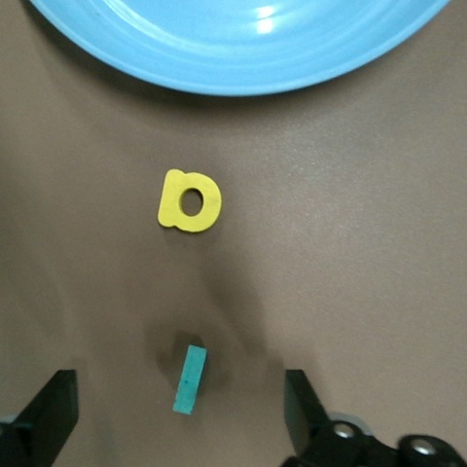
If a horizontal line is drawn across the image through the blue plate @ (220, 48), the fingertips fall below it.
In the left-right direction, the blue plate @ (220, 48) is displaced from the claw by 1.6 centimetres right.
